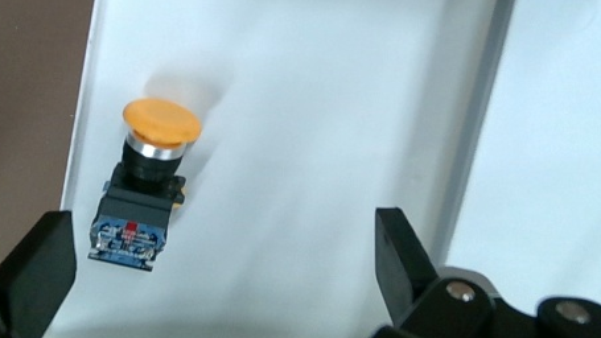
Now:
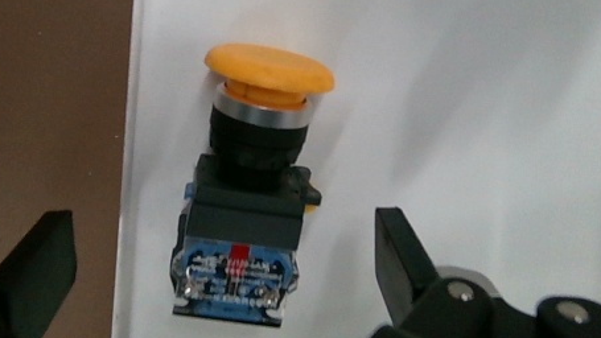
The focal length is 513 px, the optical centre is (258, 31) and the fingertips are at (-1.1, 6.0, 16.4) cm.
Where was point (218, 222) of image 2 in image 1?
[120, 208]
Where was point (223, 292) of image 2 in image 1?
[119, 248]
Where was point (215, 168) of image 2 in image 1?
[123, 175]
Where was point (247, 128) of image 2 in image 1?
[141, 157]
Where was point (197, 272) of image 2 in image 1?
[104, 235]
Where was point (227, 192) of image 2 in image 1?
[127, 191]
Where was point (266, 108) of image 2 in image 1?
[154, 147]
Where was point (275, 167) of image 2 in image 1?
[157, 180]
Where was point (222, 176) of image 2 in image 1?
[126, 181]
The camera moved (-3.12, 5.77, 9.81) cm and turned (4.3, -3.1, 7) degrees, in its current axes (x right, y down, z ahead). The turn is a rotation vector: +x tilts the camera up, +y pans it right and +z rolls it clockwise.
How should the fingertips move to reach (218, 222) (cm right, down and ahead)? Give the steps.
Match in image 1: (120, 208)
Lens distortion: small
Corrected for the turn = (120, 208) rotated by (-4.3, 3.1, -7) degrees = (171, 264)
Parallax in x = 171 − 218 = -47 px
Pixels from centre = 171 − 258 = -87 px
Depth = (focal length × move right − pixels from centre × move ahead) ÷ parallax = (513 × (-3.12) − (-87) × 9.81) ÷ (-47) = (-1600.56 − (-853.47)) ÷ (-47) = -747.09 ÷ (-47) = 15.9 cm
Right of the camera = (x − centre x) × depth ÷ focal length = (218 − 258) × 15.9 ÷ 513 = -1.2 cm
Down from the camera = (y − centre y) × depth ÷ focal length = (222 − 31) × 15.9 ÷ 513 = 5.9 cm
Offset = (right, down, depth) − fingertips = (-1.2, 5.9, 15.9) − (-1.1, 6.0, 16.4) = (-0.1, -0.1, -0.5) cm
Between the fingers? yes
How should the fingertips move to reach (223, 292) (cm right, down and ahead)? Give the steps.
Match in image 1: (119, 248)
Lens distortion: small
Corrected for the turn = (119, 248) rotated by (-4.3, 3.1, -7) degrees = (174, 306)
Parallax in x = 174 − 223 = -49 px
Pixels from centre = 174 − 258 = -84 px
Depth = (focal length × move right − pixels from centre × move ahead) ÷ parallax = (513 × (-3.12) − (-84) × 9.81) ÷ (-49) = (-1600.56 − (-824.04)) ÷ (-49) = -776.52 ÷ (-49) = 15.8 cm
Right of the camera = (x − centre x) × depth ÷ focal length = (223 − 258) × 15.8 ÷ 513 = -1.1 cm
Down from the camera = (y − centre y) × depth ÷ focal length = (292 − 31) × 15.8 ÷ 513 = 8.0 cm
Offset = (right, down, depth) − fingertips = (-1.1, 8.0, 15.8) − (-1.1, 6.0, 16.4) = (0.0, 2.0, -0.6) cm
Between the fingers? no
